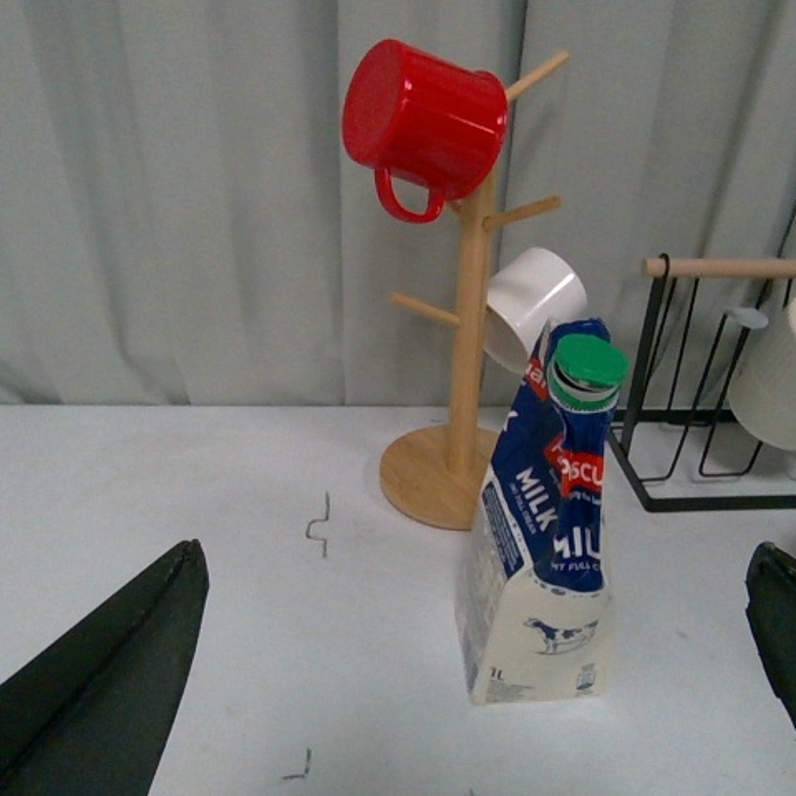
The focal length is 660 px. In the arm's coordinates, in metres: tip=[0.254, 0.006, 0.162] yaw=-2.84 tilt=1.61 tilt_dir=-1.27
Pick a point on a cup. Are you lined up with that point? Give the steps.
Cup: at (425, 120)
Spot straight below the gripper: below the image
Error right in the image ~ 0.002 m
Error up in the image ~ 0.292 m
Image right, in the arm's axes = (cos(yaw), sin(yaw)) = (cos(-2.84), sin(-2.84)) = (-0.955, -0.297)
Image up, in the arm's axes = (-sin(yaw), cos(yaw)) = (0.297, -0.955)
Move = error right * image right + error up * image up = 0.002 * (-0.955, -0.297) + 0.292 * (0.297, -0.955) = (0.085, -0.279) m
New position = tip + move = (0.254, 0.006) + (0.085, -0.279) = (0.339, -0.273) m
Distance to move = sqrt(0.085**2 + (-0.279)**2) = 0.292 m
Lined up (within 0.02 m)? 0.292 >= 0.02, so no
